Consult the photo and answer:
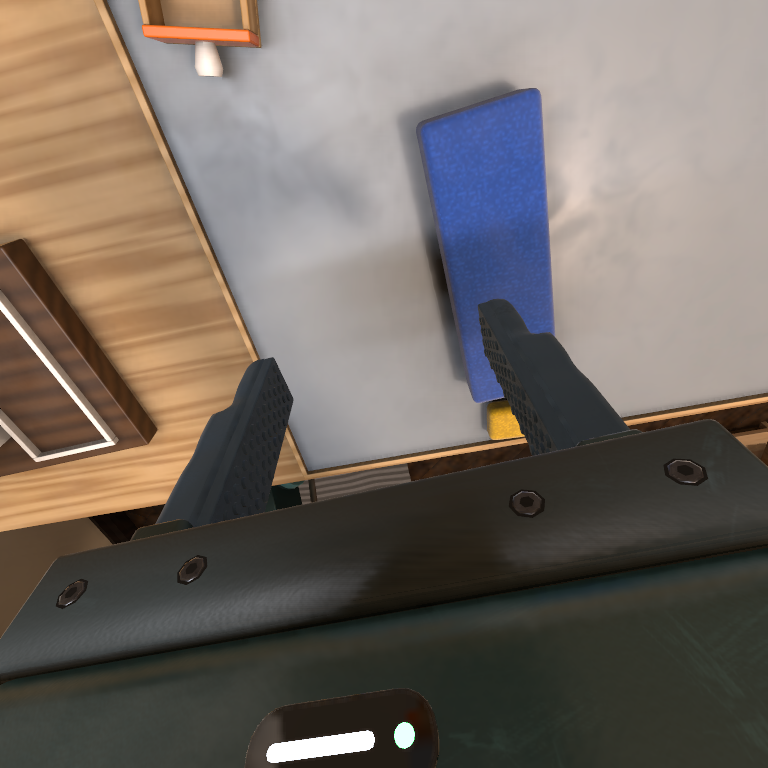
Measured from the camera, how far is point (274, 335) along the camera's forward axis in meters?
0.278

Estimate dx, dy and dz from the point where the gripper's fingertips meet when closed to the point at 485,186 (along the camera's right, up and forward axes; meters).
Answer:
(0.051, 0.086, 0.054)

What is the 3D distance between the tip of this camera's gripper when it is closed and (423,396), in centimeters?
16.1

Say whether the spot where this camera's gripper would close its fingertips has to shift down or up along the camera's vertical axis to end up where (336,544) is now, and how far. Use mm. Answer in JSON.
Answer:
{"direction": "down", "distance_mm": 34}

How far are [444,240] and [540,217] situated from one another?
0.162 ft

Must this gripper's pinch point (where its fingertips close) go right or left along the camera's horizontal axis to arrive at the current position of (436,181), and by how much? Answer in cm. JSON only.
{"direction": "right", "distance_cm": 2.7}

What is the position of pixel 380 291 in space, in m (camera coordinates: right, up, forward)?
(-0.002, 0.058, 0.264)

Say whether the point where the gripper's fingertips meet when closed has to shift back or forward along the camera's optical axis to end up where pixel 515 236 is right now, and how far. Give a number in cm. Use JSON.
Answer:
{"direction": "forward", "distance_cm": 6.7}

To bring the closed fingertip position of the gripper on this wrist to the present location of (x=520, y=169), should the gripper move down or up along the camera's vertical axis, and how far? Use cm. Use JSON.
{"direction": "up", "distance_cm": 9.2}

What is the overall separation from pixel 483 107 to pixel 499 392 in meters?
0.158

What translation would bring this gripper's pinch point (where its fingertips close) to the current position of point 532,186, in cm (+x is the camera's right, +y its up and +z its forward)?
(7.4, 8.6, 5.4)

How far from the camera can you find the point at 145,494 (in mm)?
369

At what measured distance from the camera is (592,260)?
25.6cm

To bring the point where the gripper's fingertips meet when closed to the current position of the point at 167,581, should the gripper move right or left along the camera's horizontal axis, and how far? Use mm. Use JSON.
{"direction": "left", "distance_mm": 31}

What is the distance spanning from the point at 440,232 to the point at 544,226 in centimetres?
5.3

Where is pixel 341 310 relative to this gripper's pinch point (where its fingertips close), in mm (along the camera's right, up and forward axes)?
(-26, 36, 118)

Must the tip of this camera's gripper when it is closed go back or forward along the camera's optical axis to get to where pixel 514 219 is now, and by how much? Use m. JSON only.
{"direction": "forward", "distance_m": 0.063}

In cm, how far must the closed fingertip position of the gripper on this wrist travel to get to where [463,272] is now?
10.2

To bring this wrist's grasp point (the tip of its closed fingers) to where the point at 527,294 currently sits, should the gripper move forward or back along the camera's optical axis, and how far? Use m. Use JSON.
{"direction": "forward", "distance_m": 0.085}

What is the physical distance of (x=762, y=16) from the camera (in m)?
0.195
